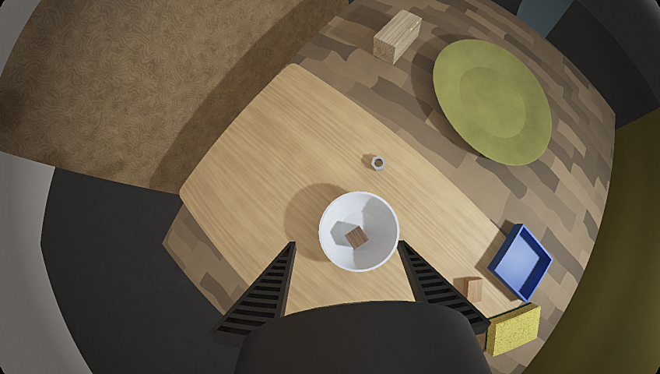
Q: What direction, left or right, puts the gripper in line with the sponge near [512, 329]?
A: Right.
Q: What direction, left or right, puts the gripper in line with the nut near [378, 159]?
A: Right.
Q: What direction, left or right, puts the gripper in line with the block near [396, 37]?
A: Right.
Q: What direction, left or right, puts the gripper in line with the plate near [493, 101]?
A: Right.
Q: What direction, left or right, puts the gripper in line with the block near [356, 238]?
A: Right.
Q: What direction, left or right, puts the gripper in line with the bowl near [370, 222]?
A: Right.
